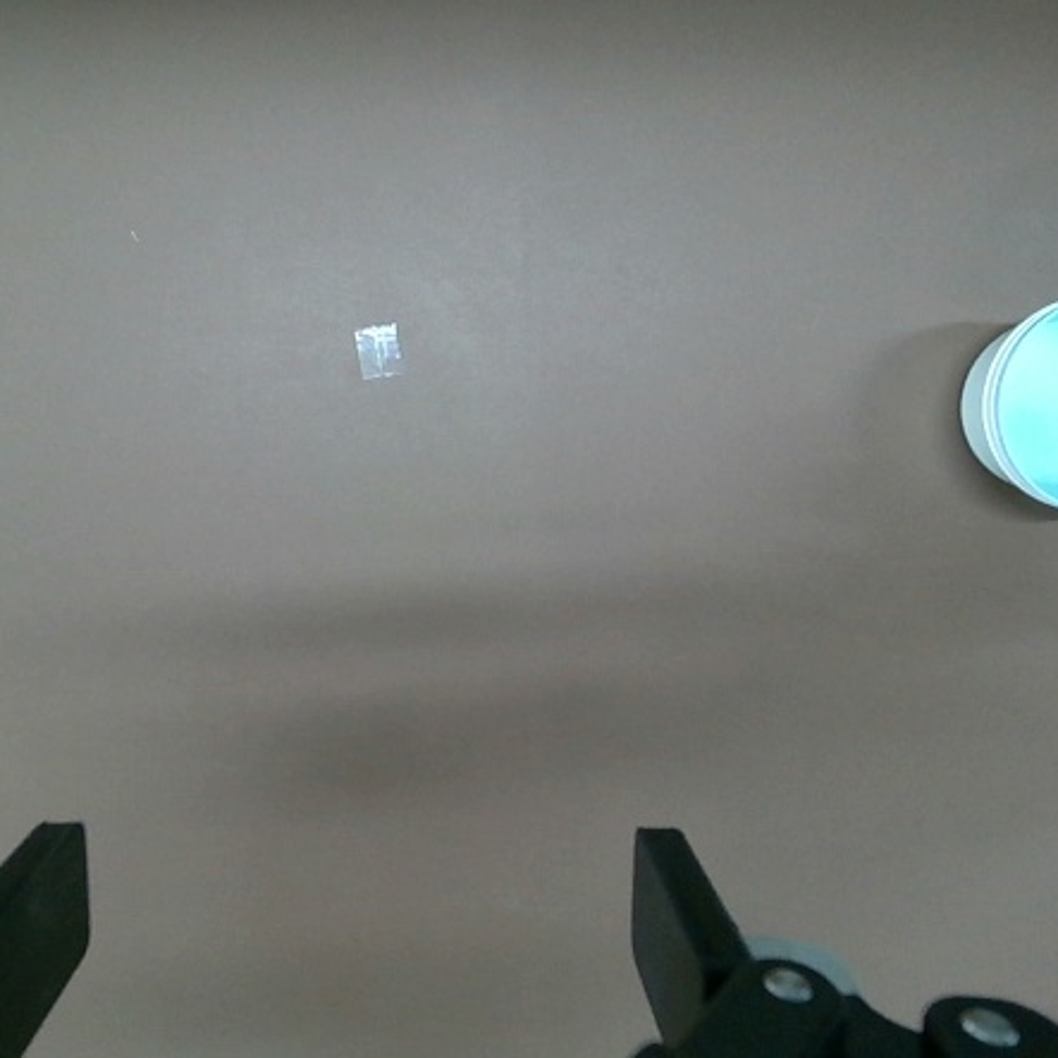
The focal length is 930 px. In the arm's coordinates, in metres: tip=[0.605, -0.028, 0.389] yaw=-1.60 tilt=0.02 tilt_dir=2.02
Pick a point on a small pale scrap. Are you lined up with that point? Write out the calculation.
Small pale scrap: at (380, 359)
Where the gripper would land: (421, 533)
Error right in the picture ≈ -0.022 m
Error up in the picture ≈ 0.104 m
Picture right, in the arm's axes = (cos(yaw), sin(yaw)) = (cos(-1.60), sin(-1.60)) = (-0.029, -1.000)
Picture up, in the arm's axes = (-sin(yaw), cos(yaw)) = (1.000, -0.029)
Move = error right × picture right + error up × picture up = -0.022 × (-0.029, -1.000) + 0.104 × (1.000, -0.029) = (0.105, 0.019) m
New position = tip + move = (0.605, -0.028) + (0.105, 0.019) = (0.710, -0.009) m
Distance to move = √(0.105² + 0.019²) = 0.107 m
Lined up (within 0.02 m)? 0.107 ≥ 0.02, so no
